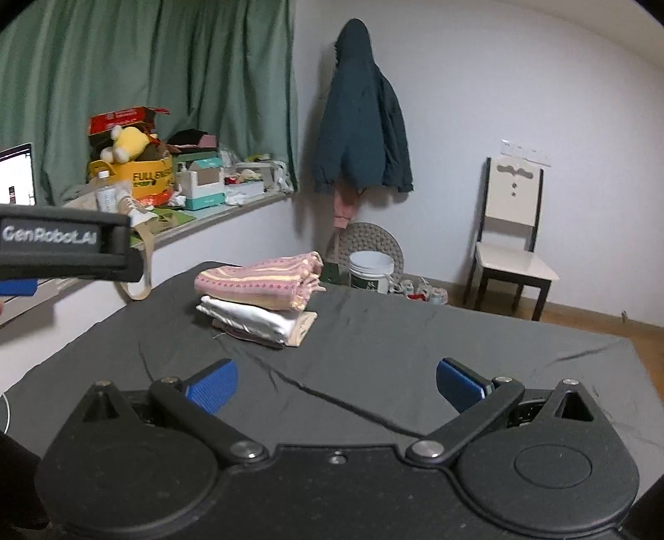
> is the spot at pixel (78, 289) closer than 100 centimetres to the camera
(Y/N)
Y
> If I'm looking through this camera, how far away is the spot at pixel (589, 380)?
around 47.4 centimetres
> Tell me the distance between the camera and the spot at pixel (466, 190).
around 165.5 centimetres
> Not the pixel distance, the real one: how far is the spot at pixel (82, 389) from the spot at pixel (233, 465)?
around 66.0 centimetres
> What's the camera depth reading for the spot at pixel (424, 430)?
around 41.1 centimetres
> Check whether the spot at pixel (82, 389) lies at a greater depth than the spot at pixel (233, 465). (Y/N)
Y
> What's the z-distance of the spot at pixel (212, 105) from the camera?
around 139.3 centimetres
